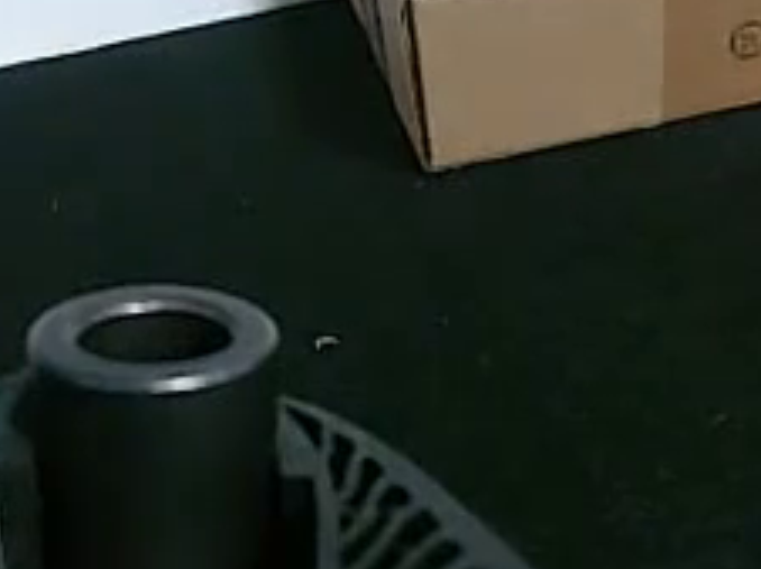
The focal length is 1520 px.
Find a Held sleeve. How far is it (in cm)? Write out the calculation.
Position in the image: (149, 567)
Edge pixels: (45, 540), (274, 540)
Span in the image = 274 - 45 = 229 px
Physical span ~ 1.9 cm
Depth = focal length * physical span / span in the image = 1520 * 1.9 / 229 = 12.6 cm
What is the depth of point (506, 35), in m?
0.369
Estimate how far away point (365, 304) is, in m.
0.356
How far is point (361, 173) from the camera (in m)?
0.400
